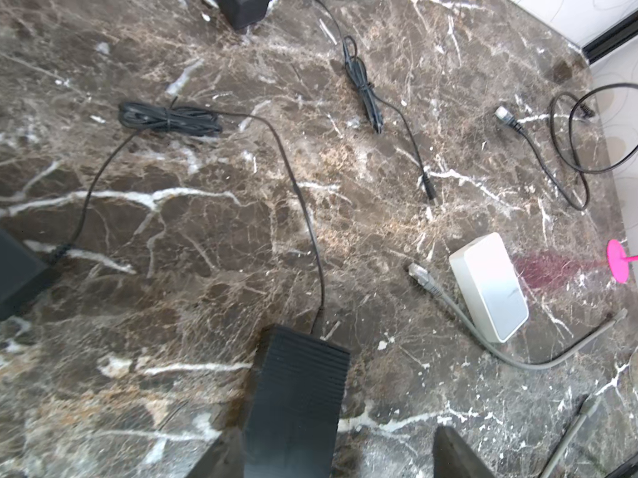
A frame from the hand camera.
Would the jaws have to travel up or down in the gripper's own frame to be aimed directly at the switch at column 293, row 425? down
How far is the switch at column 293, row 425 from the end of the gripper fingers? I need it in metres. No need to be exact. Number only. 0.12
